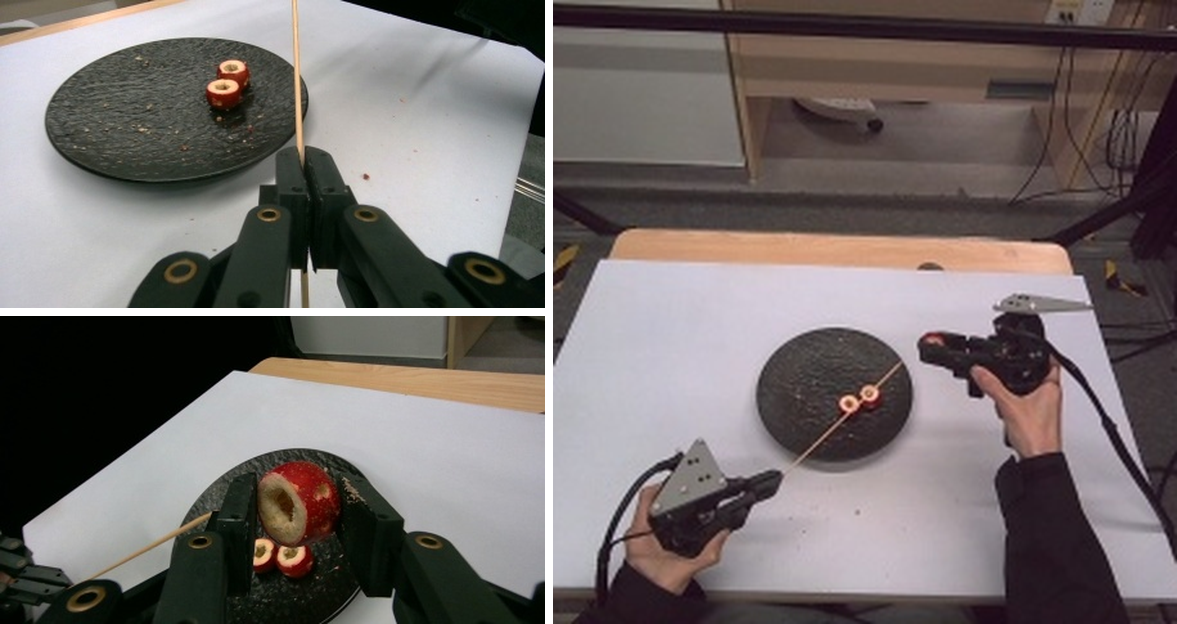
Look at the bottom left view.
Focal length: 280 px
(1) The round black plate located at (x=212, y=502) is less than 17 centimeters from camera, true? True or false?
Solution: False.
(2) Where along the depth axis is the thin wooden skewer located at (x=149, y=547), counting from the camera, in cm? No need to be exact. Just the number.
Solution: 33
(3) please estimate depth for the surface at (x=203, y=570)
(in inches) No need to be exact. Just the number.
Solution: 2
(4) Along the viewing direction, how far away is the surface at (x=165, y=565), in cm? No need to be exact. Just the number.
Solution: 31
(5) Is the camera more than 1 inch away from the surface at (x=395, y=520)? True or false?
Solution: True.
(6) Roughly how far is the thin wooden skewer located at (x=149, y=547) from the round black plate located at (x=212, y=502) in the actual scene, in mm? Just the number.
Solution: 95
